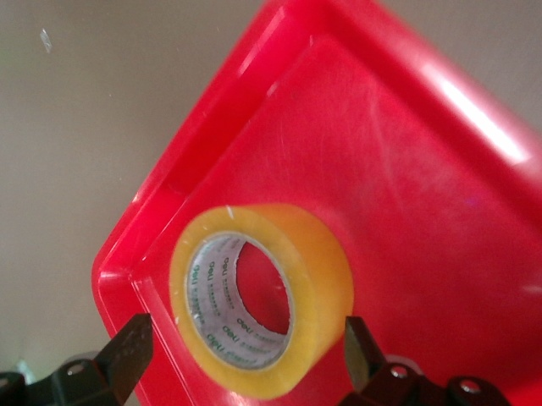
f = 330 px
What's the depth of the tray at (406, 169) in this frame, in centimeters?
18.1
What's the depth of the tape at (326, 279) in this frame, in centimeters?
17.5
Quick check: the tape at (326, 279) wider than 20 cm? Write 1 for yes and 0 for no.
0
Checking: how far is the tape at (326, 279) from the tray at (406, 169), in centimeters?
7.5
